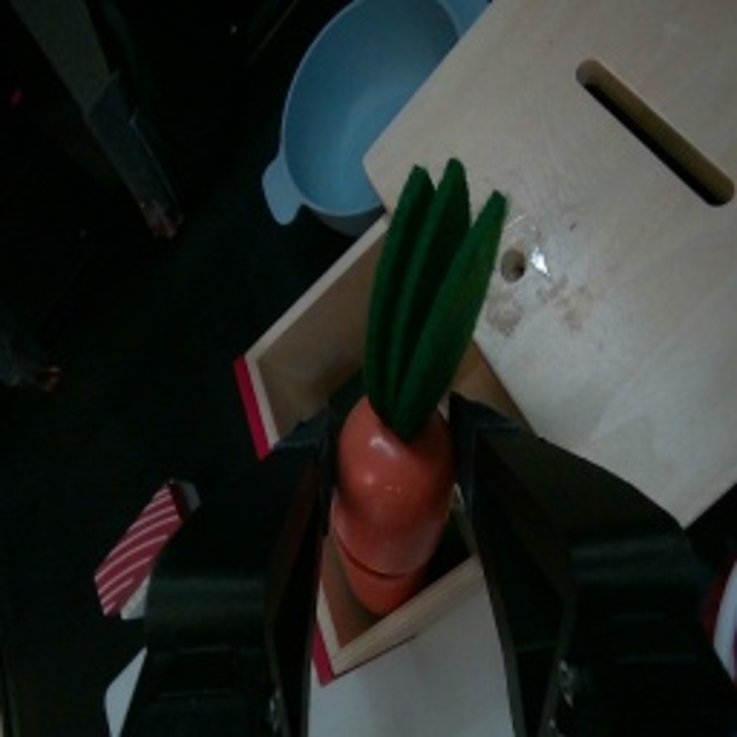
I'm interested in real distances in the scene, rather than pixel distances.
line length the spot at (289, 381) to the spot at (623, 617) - 18 centimeters.
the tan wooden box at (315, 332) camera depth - 22 centimeters.
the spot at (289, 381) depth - 23 centimeters.
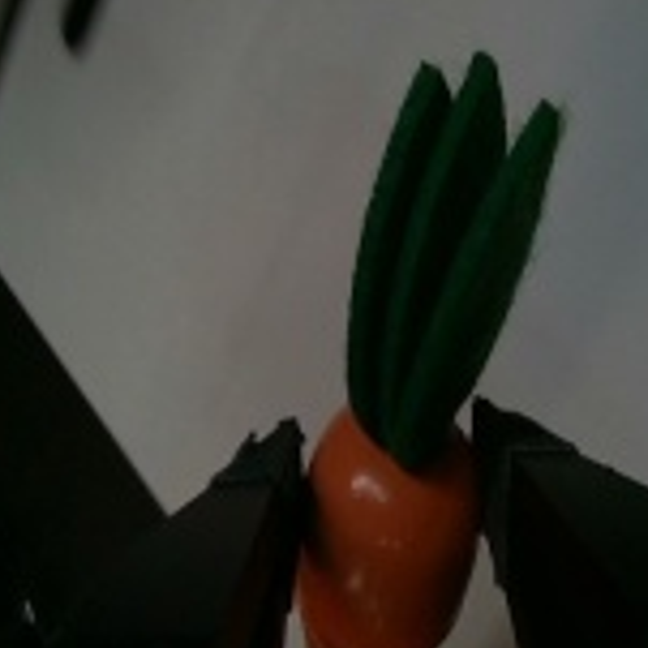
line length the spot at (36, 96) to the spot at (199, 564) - 31 centimeters.
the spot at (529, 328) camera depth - 24 centimeters.
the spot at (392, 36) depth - 26 centimeters.
